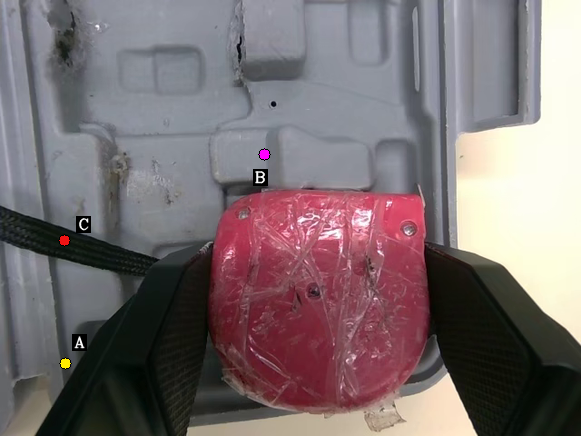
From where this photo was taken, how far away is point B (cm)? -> 10.5
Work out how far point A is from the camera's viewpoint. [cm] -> 9.7
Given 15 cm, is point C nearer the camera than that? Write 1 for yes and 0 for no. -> 1
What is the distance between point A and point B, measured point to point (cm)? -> 8.0
